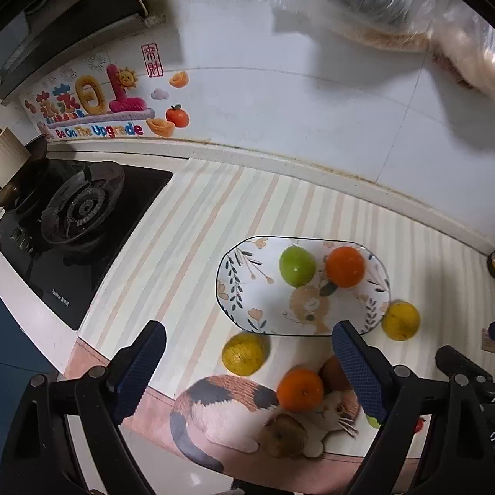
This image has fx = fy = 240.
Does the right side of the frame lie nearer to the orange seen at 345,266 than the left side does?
Yes
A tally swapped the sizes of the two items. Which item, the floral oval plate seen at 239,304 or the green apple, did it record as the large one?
The green apple
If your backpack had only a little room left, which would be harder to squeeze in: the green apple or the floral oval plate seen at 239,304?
The floral oval plate
